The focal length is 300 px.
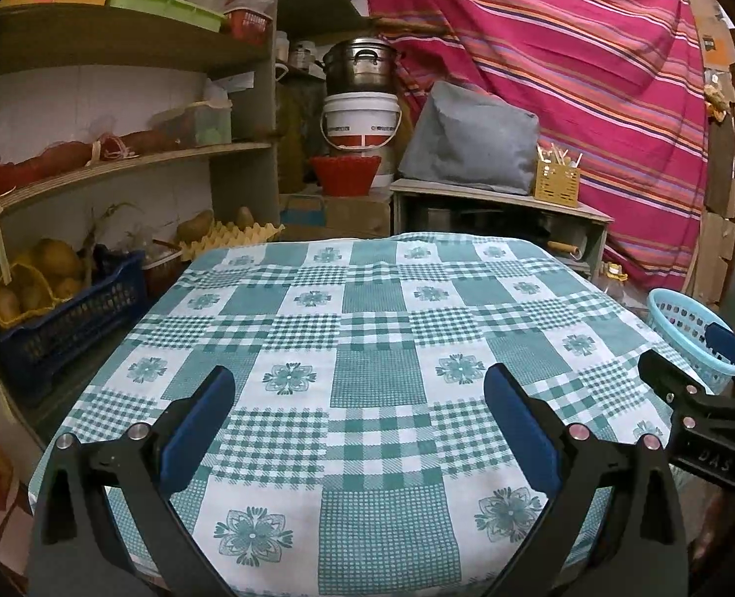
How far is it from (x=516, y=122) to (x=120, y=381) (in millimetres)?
1133

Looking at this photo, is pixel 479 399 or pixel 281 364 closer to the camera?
pixel 479 399

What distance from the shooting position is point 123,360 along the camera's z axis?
25.6 centimetres

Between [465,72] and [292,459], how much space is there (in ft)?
4.454

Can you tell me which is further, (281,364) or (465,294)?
(465,294)

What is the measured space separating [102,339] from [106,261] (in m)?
0.210

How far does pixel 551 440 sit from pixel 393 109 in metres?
1.176

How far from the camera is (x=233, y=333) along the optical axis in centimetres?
32.3

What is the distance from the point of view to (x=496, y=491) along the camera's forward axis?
0.524ft

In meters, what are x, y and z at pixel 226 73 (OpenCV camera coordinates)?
(-0.435, -0.697, 0.678)

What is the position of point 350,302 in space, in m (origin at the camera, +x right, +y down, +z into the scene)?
(-0.021, 0.005, 0.390)

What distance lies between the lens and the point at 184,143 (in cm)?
56.6

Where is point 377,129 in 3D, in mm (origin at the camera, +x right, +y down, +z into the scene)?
(39, -609, 984)

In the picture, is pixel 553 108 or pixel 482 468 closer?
pixel 482 468

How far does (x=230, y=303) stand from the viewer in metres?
0.381

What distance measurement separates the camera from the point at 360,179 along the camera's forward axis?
897mm

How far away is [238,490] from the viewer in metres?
0.159

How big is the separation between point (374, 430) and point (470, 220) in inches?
43.13

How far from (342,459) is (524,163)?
3.262ft

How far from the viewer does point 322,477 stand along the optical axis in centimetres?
17.7

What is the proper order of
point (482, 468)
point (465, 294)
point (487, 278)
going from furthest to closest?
point (487, 278)
point (465, 294)
point (482, 468)

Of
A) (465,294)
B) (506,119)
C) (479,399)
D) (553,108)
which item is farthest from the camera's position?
(553,108)

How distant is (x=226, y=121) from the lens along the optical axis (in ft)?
2.098
